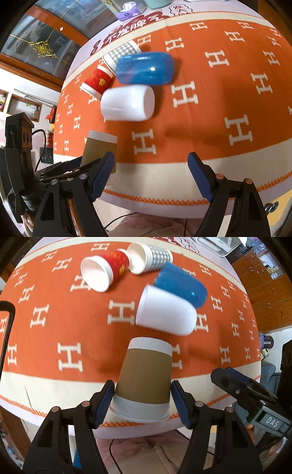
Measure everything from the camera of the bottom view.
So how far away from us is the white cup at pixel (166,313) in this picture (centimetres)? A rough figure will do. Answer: Seen from the camera, the white cup at pixel (166,313) lies at a depth of 15 cm.
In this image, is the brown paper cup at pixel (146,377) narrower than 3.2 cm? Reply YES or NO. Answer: NO
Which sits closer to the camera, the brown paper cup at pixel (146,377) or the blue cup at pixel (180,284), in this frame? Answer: Looking at the brown paper cup at pixel (146,377) and the blue cup at pixel (180,284), what sits nearer the lens is the brown paper cup.
